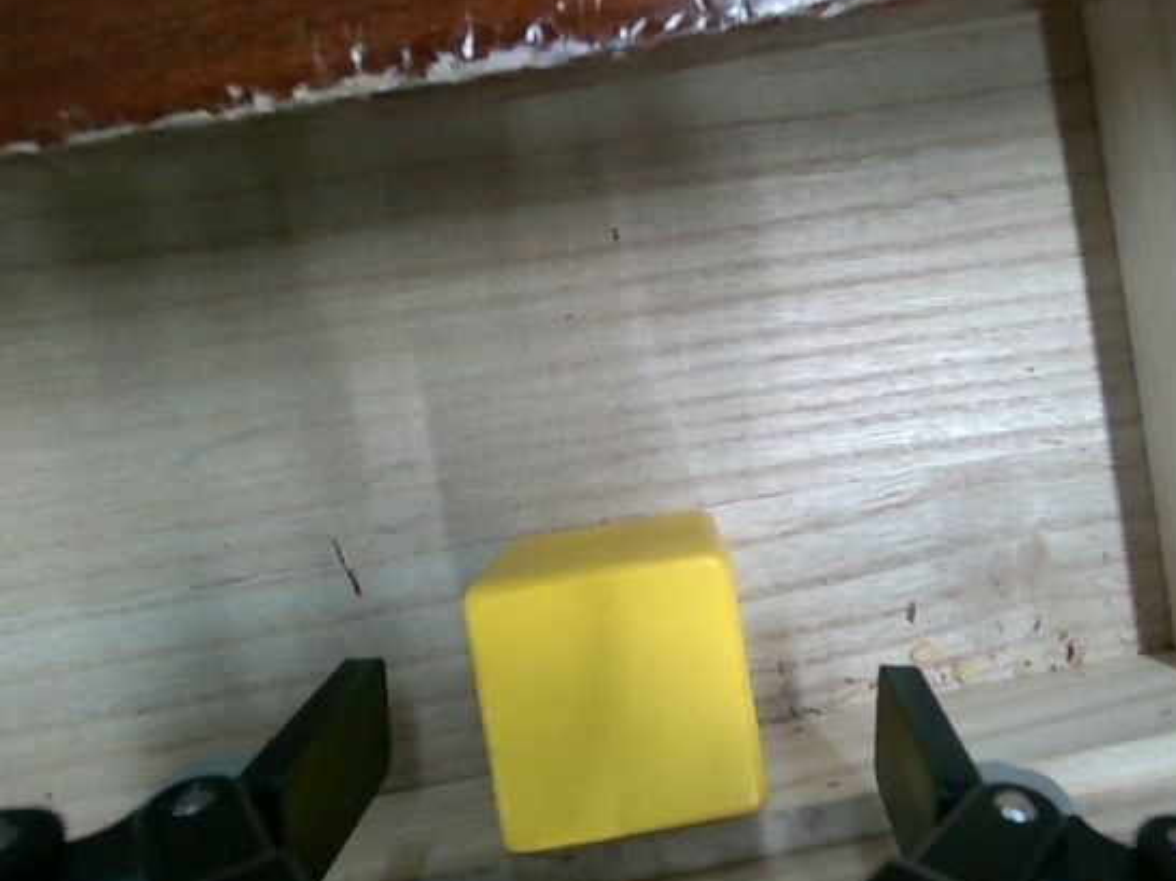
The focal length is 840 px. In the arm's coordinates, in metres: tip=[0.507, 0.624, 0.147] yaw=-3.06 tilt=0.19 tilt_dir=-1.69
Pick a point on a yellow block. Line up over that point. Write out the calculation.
Yellow block: at (606, 627)
Where the gripper would land: (639, 685)
Offset right in the picture ≈ -0.006 m
Offset up in the picture ≈ 0.014 m
Picture right, in the arm's axes = (cos(yaw), sin(yaw)) = (cos(-3.06), sin(-3.06)) = (-0.997, -0.082)
Picture up, in the arm's axes = (-sin(yaw), cos(yaw)) = (0.082, -0.997)
Move = offset right × picture right + offset up × picture up = -0.006 × (-0.997, -0.082) + 0.014 × (0.082, -0.997) = (0.007, -0.013) m
New position = tip + move = (0.507, 0.624) + (0.007, -0.013) = (0.514, 0.611) m
Distance to move = √(0.007² + (-0.013)²) = 0.015 m
Already lined up (within 0.02 m)? 0.015 < 0.02, so yes
